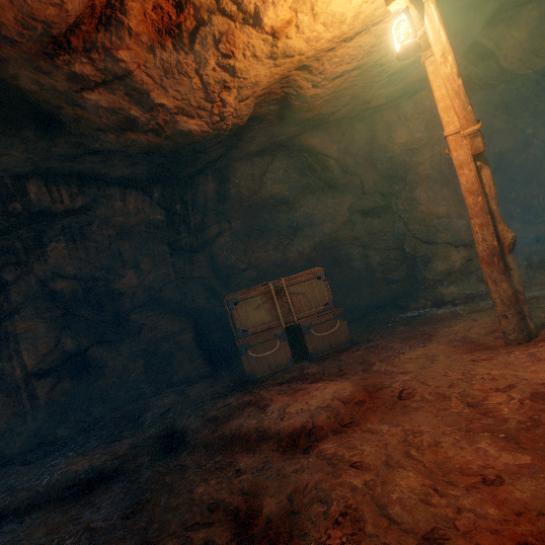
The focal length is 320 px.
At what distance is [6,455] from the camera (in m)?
5.68

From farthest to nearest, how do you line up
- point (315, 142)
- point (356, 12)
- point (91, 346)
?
point (315, 142) > point (91, 346) > point (356, 12)

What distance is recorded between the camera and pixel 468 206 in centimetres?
425

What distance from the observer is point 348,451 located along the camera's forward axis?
9.14ft

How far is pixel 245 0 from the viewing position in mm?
3685

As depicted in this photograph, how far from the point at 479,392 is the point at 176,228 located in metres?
8.02

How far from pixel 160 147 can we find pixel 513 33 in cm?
724

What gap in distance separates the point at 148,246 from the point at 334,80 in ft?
21.6

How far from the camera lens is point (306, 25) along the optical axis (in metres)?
4.06

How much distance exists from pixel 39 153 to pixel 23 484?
533 cm

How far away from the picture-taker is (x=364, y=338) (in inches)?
269

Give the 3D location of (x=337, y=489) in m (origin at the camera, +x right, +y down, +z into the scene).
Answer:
(0.47, 1.57, 2.26)

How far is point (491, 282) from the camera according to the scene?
13.7 feet

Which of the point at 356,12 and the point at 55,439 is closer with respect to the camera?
the point at 356,12

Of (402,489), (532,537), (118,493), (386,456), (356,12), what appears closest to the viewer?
(532,537)

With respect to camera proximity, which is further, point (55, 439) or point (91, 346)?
point (91, 346)

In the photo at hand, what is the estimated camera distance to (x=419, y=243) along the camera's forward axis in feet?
28.1

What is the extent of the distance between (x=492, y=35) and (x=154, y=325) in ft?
32.9

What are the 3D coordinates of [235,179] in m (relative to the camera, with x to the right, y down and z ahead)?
(-1.04, -2.60, 9.33)

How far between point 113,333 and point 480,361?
819 cm

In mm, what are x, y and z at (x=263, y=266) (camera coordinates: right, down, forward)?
(-262, -153, 10194)

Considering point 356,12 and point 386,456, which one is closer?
point 386,456

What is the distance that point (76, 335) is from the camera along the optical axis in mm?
7606
